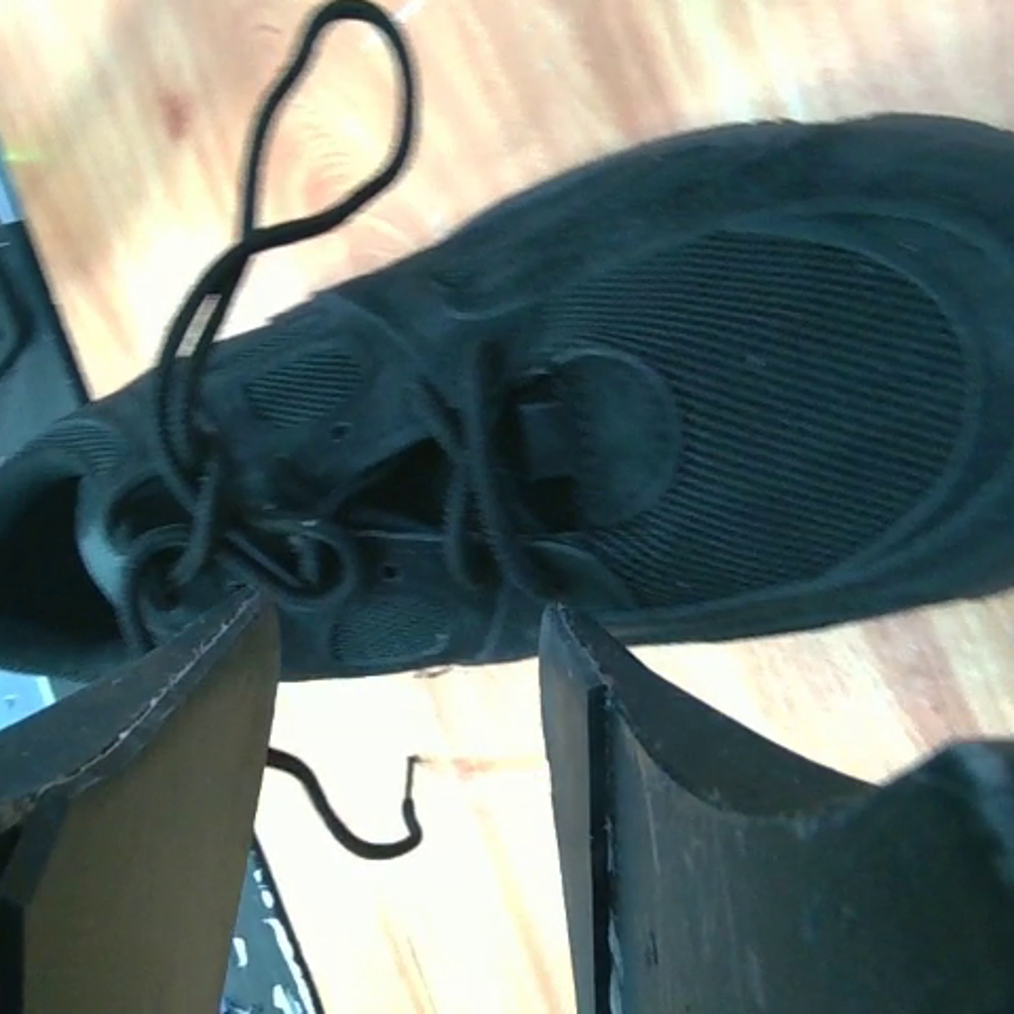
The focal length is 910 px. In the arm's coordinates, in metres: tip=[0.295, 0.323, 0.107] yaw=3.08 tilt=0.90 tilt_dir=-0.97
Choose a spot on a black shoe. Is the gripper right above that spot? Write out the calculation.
Black shoe: at (776, 385)
Where the gripper would land: (451, 592)
Offset right in the image ≈ 0.050 m
Offset up in the image ≈ 0.037 m
Image right, in the arm's axes = (cos(yaw), sin(yaw)) = (cos(3.08), sin(3.08)) = (-0.998, 0.062)
Image up, in the arm's axes = (-sin(yaw), cos(yaw)) = (-0.062, -0.998)
Move = offset right × image right + offset up × image up = 0.050 × (-0.998, 0.062) + 0.037 × (-0.062, -0.998) = (-0.052, -0.034) m
New position = tip + move = (0.295, 0.323) + (-0.052, -0.034) = (0.243, 0.289) m
Length of the move = √((-0.052)² + (-0.034)²) = 0.062 m
Lined up (within 0.02 m)? 0.062 ≥ 0.02, so no
